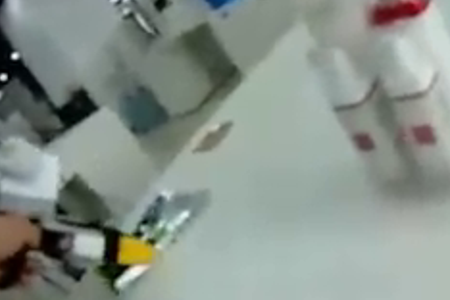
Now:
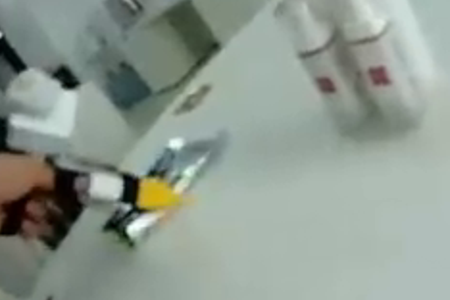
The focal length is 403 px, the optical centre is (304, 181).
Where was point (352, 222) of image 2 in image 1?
[395, 295]
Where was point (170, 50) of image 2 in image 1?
[187, 74]
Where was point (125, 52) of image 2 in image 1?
[143, 76]
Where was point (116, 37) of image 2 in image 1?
[133, 60]
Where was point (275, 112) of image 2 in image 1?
[304, 159]
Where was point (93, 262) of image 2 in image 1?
out of view
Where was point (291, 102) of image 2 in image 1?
[320, 149]
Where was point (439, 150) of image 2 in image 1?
out of view
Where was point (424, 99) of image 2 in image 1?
out of view
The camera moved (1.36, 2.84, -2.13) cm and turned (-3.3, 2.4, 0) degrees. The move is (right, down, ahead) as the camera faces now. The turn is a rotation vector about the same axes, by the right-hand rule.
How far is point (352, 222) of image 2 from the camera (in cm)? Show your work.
Same point in image 1: (395, 295)
Lens distortion: too large to triangulate
Depth by eye ≈ 25.7 cm
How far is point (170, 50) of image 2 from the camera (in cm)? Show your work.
Same point in image 1: (187, 74)
Lens distortion: too large to triangulate
Depth by eye ≈ 343.7 cm
